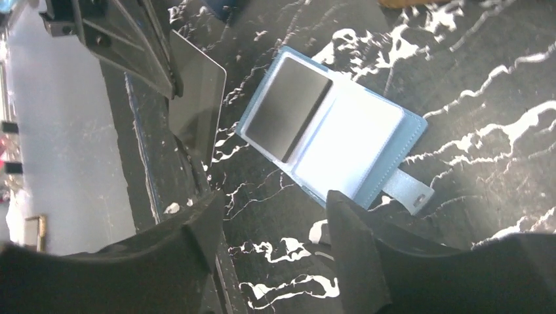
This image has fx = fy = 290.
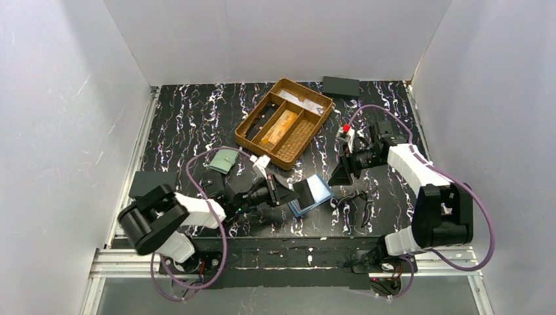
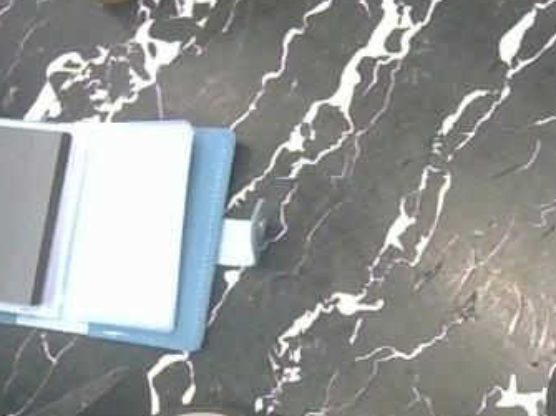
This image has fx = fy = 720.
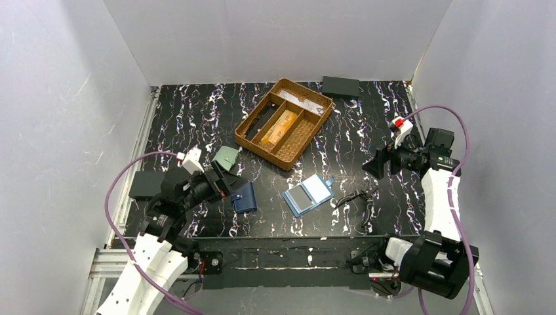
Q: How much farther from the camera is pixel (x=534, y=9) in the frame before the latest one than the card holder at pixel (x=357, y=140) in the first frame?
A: 95 mm
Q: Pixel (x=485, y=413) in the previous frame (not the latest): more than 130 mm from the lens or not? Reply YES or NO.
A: YES
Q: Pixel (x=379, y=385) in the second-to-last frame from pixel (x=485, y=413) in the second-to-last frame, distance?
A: 46 mm
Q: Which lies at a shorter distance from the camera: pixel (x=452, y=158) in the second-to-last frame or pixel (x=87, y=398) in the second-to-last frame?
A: Pixel (x=87, y=398) in the second-to-last frame
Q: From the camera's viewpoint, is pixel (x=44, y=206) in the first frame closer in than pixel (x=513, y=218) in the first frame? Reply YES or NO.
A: NO
